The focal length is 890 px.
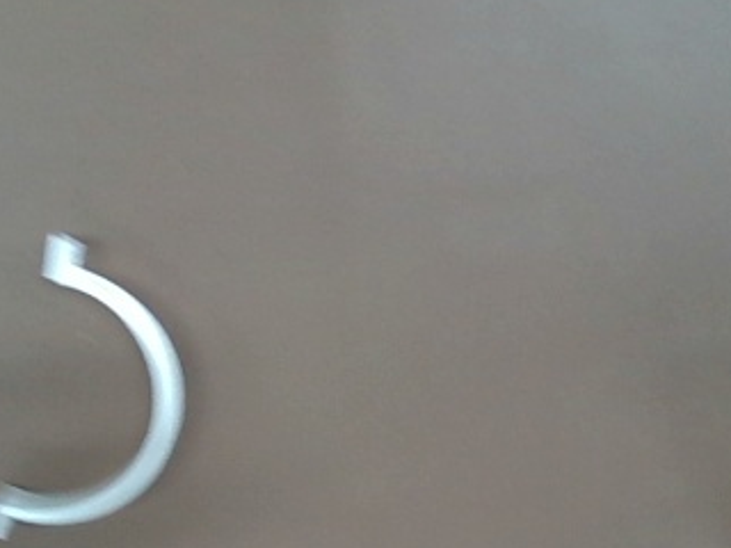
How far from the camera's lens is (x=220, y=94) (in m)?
0.526

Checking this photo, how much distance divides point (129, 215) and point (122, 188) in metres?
0.017

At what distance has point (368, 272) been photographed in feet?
1.787

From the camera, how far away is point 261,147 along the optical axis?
1.742ft

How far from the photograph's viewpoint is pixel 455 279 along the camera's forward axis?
549 mm

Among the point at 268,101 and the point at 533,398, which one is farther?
the point at 533,398

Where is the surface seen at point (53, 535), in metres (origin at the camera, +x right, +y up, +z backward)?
(-0.203, -0.170, -0.553)

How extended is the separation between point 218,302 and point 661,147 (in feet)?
0.926

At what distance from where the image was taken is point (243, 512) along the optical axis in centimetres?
56.0

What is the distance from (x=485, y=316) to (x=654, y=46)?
185 mm

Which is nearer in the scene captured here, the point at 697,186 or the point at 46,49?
the point at 46,49

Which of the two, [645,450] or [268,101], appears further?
[645,450]

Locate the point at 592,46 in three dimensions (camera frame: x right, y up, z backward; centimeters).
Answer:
(13.1, 13.1, -53.6)

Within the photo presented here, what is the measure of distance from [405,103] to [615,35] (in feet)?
0.419

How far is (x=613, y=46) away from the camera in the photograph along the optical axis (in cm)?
53.7

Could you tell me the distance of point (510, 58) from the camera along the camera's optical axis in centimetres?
53.4

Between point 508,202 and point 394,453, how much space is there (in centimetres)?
17.2

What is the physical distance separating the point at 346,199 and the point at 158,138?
4.60 inches

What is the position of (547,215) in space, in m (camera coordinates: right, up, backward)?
(0.109, 0.034, -0.547)

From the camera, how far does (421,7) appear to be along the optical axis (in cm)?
52.7

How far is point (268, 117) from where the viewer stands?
529 mm
